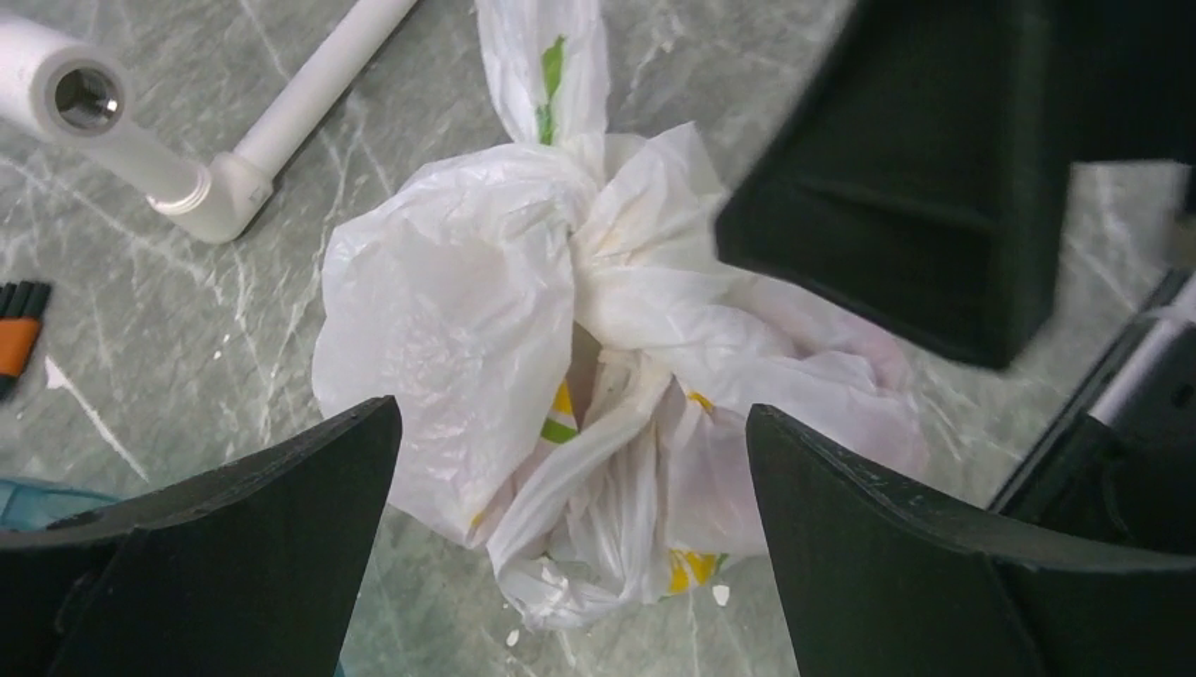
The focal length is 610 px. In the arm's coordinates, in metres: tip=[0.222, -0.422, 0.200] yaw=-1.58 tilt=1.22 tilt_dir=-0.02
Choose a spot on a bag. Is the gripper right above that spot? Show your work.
Bag: pixel (542, 233)
Going straight down, the gripper lands at: (575, 461)
Error right in the image ≈ -0.014 m
Error up in the image ≈ 0.079 m
Image right, in the arm's axes = (cos(yaw), sin(yaw)) = (cos(-1.58), sin(-1.58)) = (-0.009, -1.000)
Image up, in the arm's axes = (-sin(yaw), cos(yaw)) = (1.000, -0.009)
Move = error right · image right + error up · image up = -0.014 · (-0.009, -1.000) + 0.079 · (1.000, -0.009) = (0.079, 0.013) m
Target = tip + move = (0.222, -0.422) + (0.079, 0.013) = (0.301, -0.409) m
Length of the move = √(0.079² + 0.013²) = 0.080 m
Lined up (within 0.02 m)? 0.080 ≥ 0.02, so no
